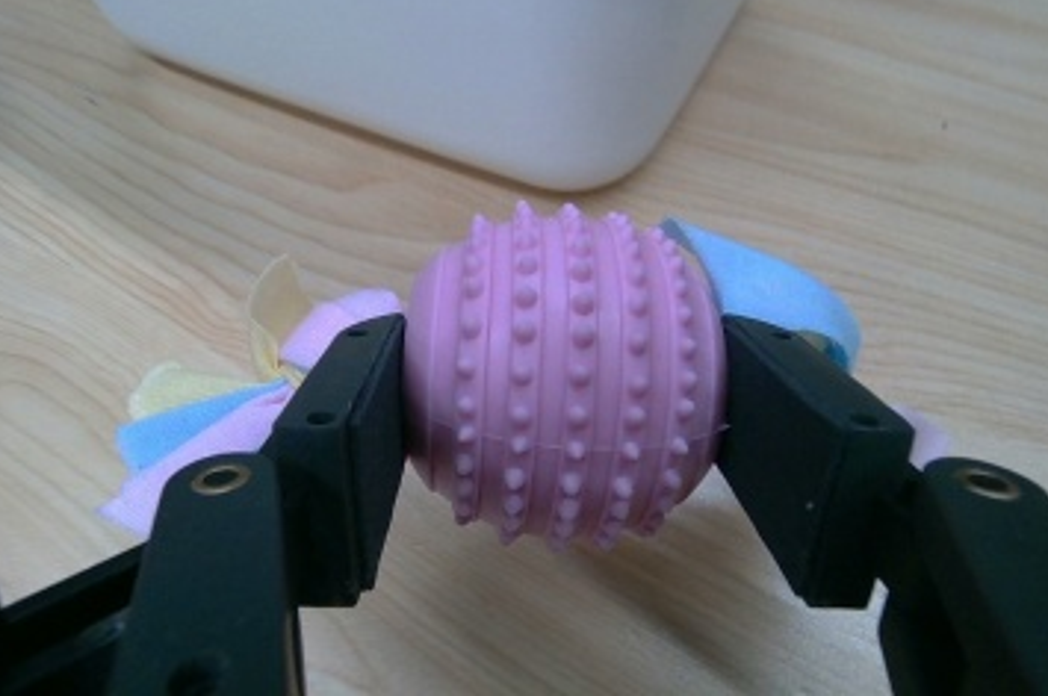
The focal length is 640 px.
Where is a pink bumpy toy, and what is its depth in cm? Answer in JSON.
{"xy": [565, 337], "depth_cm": 8.9}
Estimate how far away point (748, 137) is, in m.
0.233
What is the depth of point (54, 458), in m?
0.180
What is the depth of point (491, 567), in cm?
15.8
